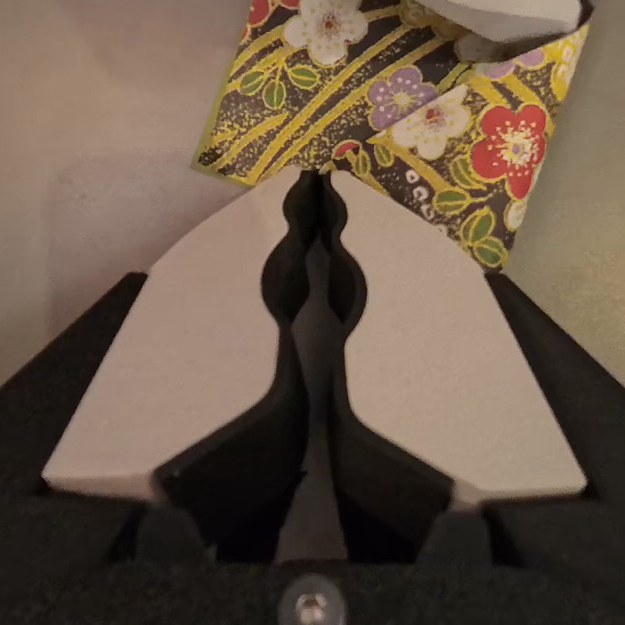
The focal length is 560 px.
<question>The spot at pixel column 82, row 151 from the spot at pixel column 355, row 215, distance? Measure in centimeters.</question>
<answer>8.9cm</answer>
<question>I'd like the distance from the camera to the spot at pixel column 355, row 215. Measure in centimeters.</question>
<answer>10.7cm</answer>
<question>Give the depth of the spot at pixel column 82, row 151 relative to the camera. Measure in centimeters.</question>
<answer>15.1cm</answer>
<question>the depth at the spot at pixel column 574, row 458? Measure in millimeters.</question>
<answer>70mm</answer>
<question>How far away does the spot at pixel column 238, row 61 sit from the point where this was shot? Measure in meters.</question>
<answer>0.142m</answer>
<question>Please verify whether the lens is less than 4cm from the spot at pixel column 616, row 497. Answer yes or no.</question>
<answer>no</answer>
